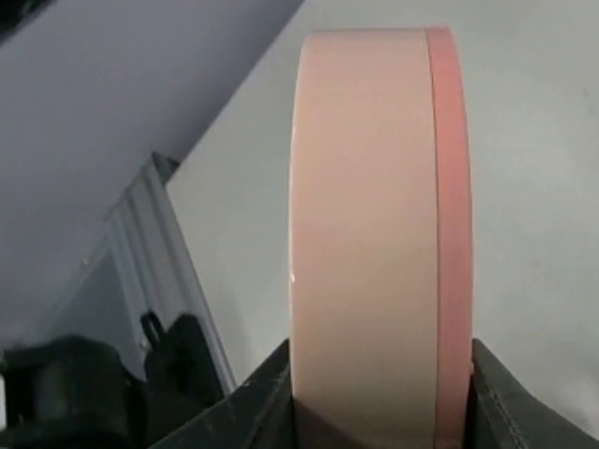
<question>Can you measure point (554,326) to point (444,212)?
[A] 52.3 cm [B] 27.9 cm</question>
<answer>B</answer>
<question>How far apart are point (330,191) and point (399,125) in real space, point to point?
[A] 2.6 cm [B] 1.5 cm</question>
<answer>B</answer>
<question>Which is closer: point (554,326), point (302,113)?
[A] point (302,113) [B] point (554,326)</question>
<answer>A</answer>
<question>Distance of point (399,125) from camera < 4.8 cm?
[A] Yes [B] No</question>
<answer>B</answer>
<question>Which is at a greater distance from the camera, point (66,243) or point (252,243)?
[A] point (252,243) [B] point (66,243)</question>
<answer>B</answer>
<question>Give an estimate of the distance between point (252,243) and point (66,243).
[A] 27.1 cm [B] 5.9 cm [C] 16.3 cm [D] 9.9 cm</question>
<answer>A</answer>
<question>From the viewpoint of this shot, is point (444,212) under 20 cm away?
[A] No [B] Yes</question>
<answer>B</answer>
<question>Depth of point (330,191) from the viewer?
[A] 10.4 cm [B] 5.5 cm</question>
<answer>A</answer>
